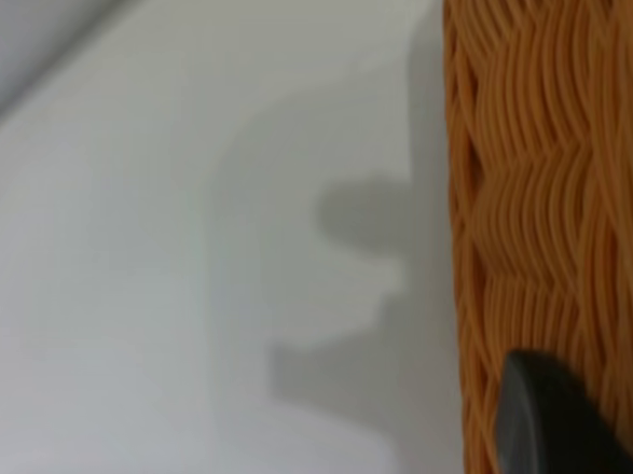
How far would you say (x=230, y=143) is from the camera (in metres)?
0.313

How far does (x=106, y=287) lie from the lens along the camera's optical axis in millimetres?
320

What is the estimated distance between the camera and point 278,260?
0.305 m

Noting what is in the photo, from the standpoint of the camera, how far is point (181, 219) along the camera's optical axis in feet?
1.032

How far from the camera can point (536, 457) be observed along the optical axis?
92mm

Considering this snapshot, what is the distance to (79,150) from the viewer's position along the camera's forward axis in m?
0.326

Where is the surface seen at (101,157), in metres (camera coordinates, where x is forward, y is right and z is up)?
(0.323, -0.104, 0.039)

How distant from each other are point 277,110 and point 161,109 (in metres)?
0.057

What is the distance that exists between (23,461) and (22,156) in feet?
0.494

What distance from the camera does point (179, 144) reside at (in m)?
0.317

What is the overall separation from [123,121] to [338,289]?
0.132m

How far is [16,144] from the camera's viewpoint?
0.335 m

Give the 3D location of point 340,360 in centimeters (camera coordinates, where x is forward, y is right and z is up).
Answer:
(29.8, 1.1, -5.6)

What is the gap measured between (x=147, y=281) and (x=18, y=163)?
9.1cm

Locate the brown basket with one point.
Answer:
(546, 198)
